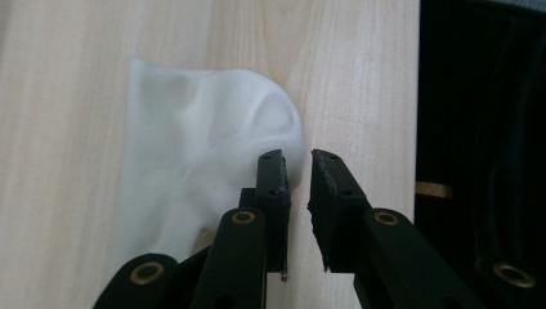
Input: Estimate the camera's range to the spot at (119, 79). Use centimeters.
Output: 13.1 cm.
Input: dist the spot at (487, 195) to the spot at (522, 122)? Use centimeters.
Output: 5.2 cm.
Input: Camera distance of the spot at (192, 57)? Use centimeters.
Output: 13.4 cm.
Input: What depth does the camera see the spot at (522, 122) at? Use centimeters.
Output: 18.3 cm.
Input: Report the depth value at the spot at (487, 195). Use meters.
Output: 0.190 m.
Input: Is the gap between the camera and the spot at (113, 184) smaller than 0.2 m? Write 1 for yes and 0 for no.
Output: 1
